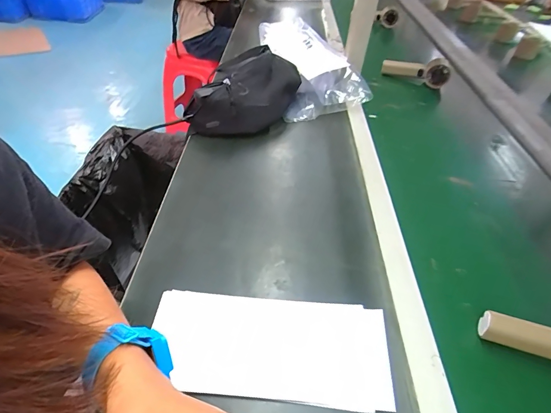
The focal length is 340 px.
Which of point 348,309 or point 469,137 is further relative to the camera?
point 469,137

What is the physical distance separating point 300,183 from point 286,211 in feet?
0.192

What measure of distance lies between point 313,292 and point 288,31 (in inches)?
27.31

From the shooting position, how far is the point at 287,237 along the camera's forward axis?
18.60 inches

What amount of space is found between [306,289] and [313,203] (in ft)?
0.498

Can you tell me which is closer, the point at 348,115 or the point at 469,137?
the point at 348,115

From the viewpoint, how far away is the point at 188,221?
0.494m

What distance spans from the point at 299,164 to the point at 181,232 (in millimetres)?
224

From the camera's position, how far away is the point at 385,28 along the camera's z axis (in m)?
1.162

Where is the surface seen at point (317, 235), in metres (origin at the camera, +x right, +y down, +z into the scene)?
(0.058, 0.041, 0.468)

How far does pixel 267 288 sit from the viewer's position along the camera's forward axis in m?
0.399

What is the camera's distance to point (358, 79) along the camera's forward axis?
2.269ft

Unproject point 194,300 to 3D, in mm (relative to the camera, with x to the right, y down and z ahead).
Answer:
(-93, 108, 392)

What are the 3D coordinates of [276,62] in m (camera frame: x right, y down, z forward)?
(0.001, -0.321, 0.756)

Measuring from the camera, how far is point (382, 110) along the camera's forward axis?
0.750 meters

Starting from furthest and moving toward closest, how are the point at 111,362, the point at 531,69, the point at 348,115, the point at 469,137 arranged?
the point at 531,69 > the point at 469,137 > the point at 348,115 > the point at 111,362

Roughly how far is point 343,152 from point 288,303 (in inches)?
12.59

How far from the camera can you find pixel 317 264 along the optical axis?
43.1cm

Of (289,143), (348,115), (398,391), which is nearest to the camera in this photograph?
(398,391)

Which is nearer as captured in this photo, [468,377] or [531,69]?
[468,377]

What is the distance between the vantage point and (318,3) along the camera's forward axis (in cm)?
127.5

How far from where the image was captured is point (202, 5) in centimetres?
135.5

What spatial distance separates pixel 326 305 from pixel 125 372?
8.91 inches
